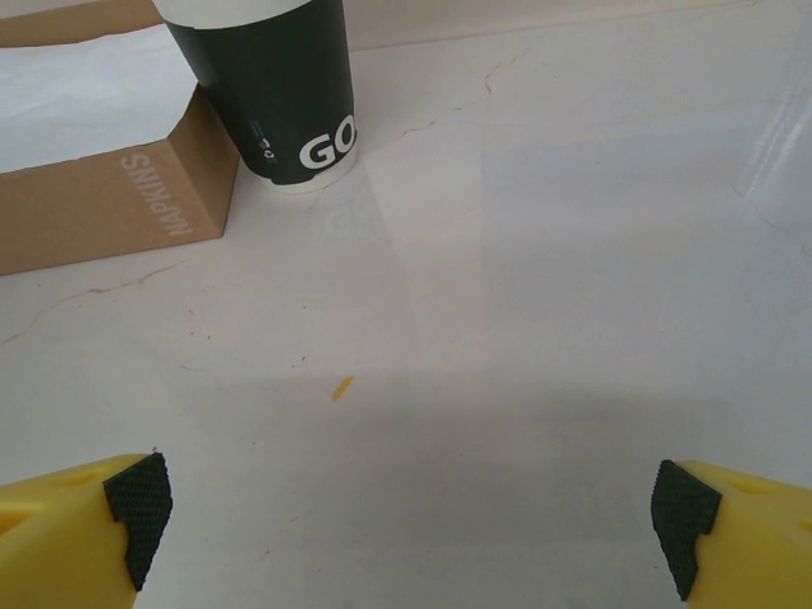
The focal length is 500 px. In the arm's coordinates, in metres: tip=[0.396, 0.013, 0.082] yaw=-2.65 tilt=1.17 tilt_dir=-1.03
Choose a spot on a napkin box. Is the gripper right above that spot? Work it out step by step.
Napkin box: at (113, 190)
Going straight down, the gripper lands at: (437, 570)
Gap right in the picture ≈ -0.142 m
Gap up in the picture ≈ 0.152 m
Picture right, in the arm's axes = (cos(yaw), sin(yaw)) = (cos(-2.65), sin(-2.65)) = (-0.882, -0.472)
Picture up, in the arm's axes = (-sin(yaw), cos(yaw)) = (0.472, -0.882)
Move = gap right * picture right + gap up * picture up = -0.142 * (-0.882, -0.472) + 0.152 * (0.472, -0.882) = (0.197, -0.067) m
Goal = tip + move = (0.396, 0.013) + (0.197, -0.067) = (0.593, -0.054) m
Length of the move = sqrt(0.197^2 + (-0.067)^2) = 0.208 m
Lined up (within 0.02 m)? 0.208 >= 0.02, so no
